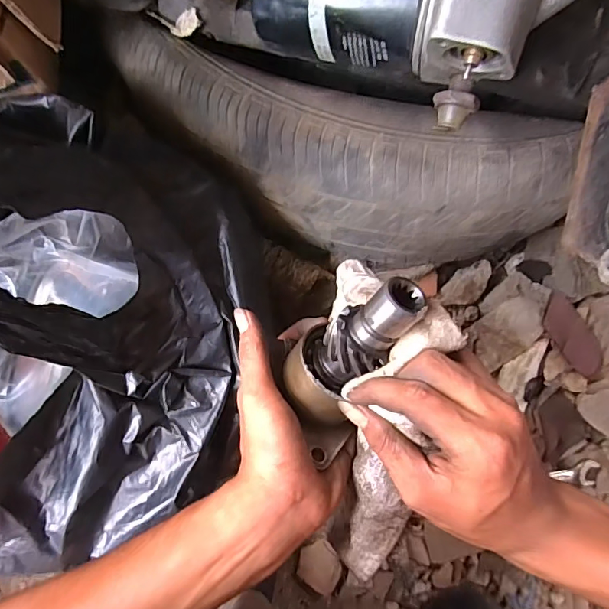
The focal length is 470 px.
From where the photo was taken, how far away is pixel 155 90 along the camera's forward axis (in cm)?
44.9

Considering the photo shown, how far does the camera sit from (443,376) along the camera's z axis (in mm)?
253

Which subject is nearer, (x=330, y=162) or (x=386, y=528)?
(x=386, y=528)

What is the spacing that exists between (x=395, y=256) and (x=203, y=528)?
350 mm

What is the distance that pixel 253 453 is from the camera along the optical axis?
0.917ft

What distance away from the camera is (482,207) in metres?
0.46

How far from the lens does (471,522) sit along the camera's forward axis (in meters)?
0.25

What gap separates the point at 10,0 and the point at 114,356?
0.849 ft

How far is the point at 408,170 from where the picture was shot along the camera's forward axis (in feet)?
1.39

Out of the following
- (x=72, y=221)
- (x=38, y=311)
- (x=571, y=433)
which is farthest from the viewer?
(x=571, y=433)

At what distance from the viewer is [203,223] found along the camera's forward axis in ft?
1.31

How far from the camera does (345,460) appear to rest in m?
0.31

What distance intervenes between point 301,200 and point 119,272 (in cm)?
18.0

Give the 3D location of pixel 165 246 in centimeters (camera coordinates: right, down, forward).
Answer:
(-11.4, -4.5, 38.1)

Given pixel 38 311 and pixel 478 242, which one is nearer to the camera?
pixel 38 311

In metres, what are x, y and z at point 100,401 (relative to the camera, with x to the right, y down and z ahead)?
(-0.167, 0.080, 0.368)

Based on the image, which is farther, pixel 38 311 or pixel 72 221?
pixel 72 221

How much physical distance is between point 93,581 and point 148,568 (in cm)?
3.4

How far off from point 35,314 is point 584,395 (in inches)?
23.41

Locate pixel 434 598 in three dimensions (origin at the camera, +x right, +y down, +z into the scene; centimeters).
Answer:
(14.6, 33.8, 52.6)

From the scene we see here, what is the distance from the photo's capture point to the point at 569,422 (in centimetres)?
56.8

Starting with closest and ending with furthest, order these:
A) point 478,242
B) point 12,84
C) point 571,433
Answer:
point 12,84 → point 478,242 → point 571,433

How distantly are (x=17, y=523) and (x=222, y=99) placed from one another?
0.41 m
